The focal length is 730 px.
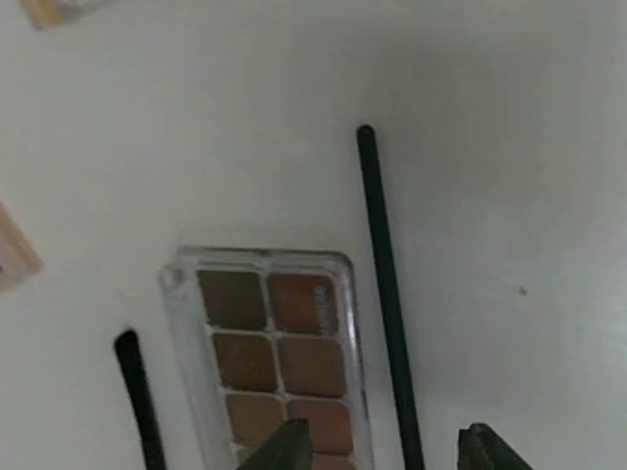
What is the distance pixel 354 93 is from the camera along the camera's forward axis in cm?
17.4

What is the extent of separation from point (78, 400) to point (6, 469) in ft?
0.182

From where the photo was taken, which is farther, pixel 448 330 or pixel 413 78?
pixel 448 330

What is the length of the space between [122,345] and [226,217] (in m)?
0.058

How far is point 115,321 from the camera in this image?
8.90 inches

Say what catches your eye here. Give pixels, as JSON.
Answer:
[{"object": "long brown palette", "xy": [287, 411]}]

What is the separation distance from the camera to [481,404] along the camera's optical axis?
7.70 inches

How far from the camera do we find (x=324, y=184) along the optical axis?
18.5 centimetres

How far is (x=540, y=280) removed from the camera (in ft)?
0.577

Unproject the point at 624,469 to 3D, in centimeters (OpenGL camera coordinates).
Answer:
(8.7, -6.5, -18.9)

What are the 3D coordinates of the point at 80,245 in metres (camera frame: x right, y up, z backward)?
(-0.066, -0.004, -0.218)

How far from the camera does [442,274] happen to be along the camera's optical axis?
0.604 feet

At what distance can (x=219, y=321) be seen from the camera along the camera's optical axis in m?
0.209

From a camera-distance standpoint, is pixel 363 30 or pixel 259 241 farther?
pixel 259 241

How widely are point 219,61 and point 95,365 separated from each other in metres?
0.109

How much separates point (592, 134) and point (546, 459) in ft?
0.308

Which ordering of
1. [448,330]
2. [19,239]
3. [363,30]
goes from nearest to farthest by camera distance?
[363,30]
[448,330]
[19,239]

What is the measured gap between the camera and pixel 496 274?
0.588ft
